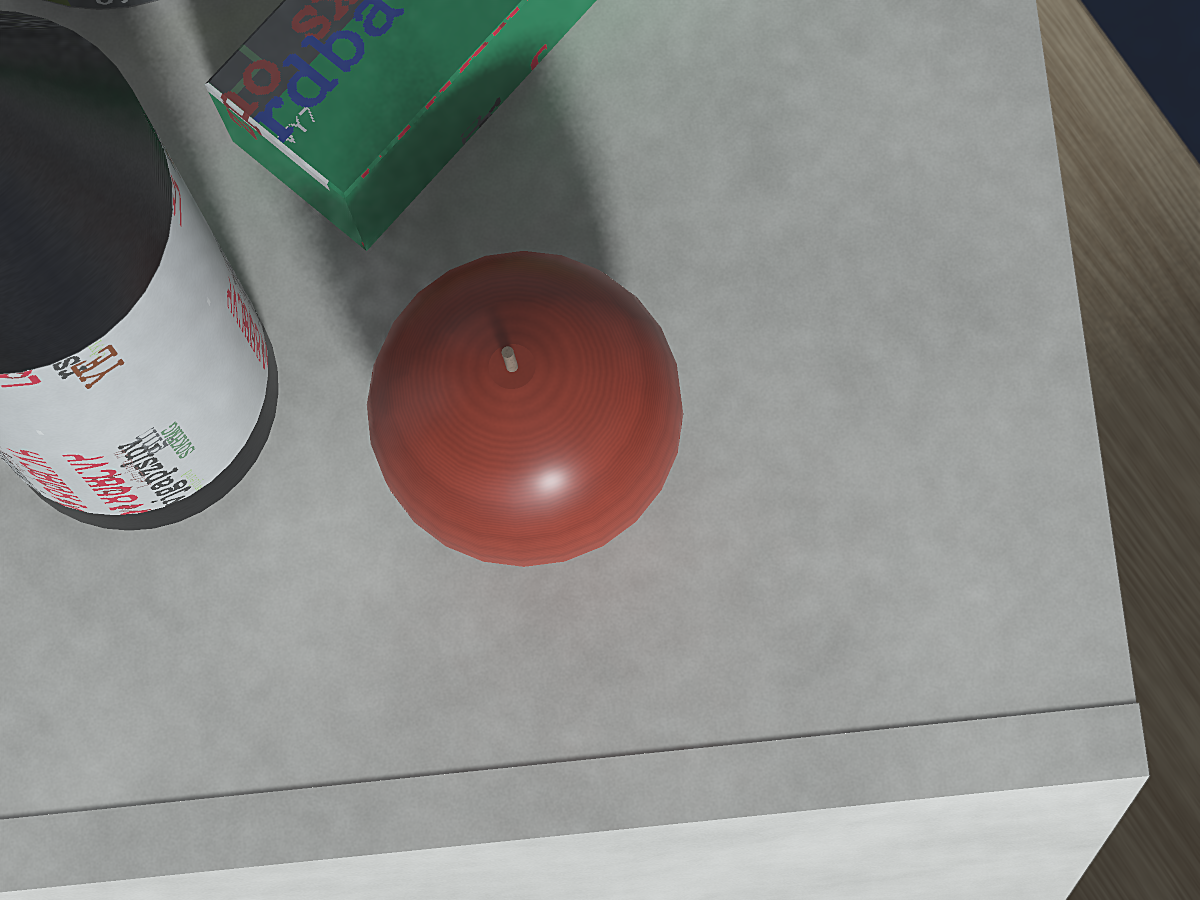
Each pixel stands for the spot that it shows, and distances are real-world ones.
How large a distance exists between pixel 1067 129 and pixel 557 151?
0.623m

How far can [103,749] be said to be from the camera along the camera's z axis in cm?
68.8

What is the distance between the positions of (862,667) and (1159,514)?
0.598m

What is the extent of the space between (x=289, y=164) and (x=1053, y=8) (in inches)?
27.13

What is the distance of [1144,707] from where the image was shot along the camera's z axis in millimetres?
1232

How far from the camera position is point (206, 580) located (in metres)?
0.697

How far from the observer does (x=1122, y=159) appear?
1.296m

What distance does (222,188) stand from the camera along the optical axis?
723mm

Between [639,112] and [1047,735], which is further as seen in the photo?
[639,112]

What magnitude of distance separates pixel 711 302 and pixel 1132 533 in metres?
0.582

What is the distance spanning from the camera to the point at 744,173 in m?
0.715

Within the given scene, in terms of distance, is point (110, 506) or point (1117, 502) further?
point (1117, 502)

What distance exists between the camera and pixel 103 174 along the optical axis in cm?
55.7

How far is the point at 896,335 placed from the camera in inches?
27.64

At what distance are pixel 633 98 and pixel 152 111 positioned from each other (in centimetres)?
11.7

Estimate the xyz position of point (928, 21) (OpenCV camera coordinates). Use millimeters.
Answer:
(79, -103, 723)

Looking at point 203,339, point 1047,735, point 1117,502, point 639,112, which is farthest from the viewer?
point 1117,502

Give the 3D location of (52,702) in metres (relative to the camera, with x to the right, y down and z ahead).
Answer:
(-0.126, 0.058, 0.691)

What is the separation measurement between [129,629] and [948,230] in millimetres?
213

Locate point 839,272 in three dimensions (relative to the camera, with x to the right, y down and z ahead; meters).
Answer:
(0.056, -0.042, 0.707)

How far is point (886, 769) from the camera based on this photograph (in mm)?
674

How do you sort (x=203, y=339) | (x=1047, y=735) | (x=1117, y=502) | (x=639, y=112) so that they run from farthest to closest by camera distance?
(x=1117, y=502)
(x=639, y=112)
(x=1047, y=735)
(x=203, y=339)
